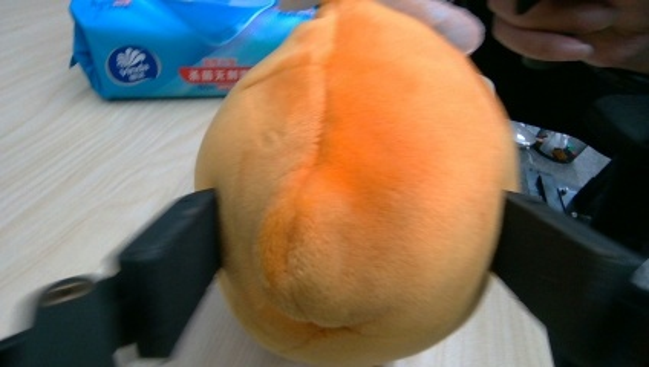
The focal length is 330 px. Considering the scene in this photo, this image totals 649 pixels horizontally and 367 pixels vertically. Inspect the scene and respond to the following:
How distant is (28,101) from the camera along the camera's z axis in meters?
0.248

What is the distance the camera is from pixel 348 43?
8.2 centimetres

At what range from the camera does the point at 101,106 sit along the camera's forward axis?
25.6 centimetres

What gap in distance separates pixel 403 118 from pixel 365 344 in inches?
2.03

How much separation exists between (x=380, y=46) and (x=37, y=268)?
0.615 ft

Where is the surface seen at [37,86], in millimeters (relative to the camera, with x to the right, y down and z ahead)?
(-229, -78, 263)

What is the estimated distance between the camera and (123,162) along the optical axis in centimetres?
21.7

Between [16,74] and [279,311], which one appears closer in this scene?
[279,311]

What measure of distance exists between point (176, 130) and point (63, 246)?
0.108m

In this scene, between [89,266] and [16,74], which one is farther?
[16,74]

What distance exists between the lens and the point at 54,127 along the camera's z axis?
232 mm

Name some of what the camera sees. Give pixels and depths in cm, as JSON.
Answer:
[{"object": "orange plush toy", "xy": [352, 176], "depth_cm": 7.0}]

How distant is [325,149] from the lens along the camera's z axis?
0.072 metres

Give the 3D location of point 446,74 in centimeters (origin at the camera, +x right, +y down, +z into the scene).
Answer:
(2.9, -2.7, 8.0)

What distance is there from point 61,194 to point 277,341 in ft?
0.602

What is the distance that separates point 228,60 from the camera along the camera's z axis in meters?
0.260

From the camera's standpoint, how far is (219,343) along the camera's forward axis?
0.485 feet
